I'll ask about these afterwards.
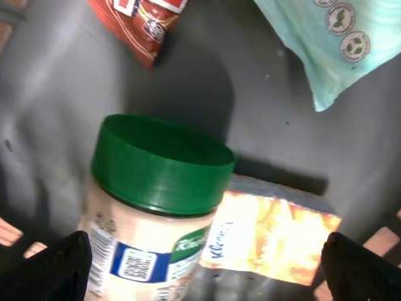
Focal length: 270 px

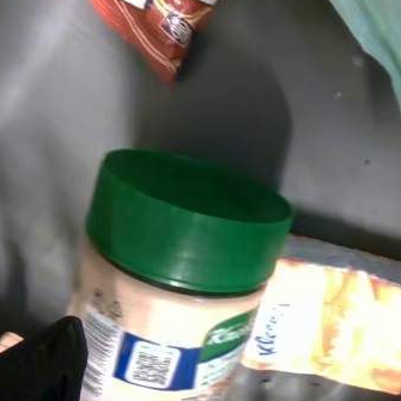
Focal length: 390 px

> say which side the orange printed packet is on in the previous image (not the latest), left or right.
Right.
